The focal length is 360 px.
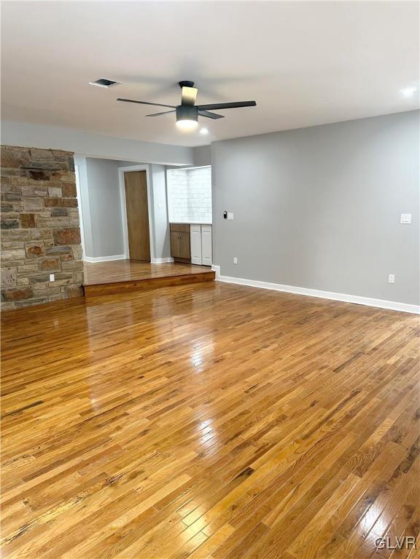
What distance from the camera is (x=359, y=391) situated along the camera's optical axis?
2.68m

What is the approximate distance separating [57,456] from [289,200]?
475cm

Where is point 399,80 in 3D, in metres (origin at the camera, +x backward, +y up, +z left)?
(-3.29, 1.83, -1.74)

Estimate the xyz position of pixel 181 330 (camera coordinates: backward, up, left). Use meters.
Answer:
(-4.07, -0.57, 0.32)

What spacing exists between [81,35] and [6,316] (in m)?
3.63

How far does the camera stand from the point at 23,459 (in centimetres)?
200

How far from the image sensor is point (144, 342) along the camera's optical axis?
12.2 feet

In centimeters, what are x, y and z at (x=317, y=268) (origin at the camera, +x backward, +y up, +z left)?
(-547, 17, -164)

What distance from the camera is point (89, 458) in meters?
1.99

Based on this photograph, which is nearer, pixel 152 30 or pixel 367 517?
pixel 367 517

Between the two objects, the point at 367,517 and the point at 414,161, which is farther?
the point at 414,161

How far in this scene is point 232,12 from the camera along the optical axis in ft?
6.93

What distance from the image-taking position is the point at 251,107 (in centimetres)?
409

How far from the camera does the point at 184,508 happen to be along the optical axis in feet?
5.42

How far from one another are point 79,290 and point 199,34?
14.2 ft

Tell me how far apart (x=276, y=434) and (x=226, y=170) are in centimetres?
508

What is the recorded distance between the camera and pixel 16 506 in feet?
5.49

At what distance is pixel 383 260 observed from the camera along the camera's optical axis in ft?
15.7

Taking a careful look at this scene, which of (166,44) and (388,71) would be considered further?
(388,71)

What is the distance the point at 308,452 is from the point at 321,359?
1.34 meters

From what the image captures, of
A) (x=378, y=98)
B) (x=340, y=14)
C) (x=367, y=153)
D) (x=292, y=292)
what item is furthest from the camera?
(x=292, y=292)

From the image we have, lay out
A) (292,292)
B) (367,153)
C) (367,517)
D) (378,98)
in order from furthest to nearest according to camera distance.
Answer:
(292,292) → (367,153) → (378,98) → (367,517)

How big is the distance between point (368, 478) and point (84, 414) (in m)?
1.77
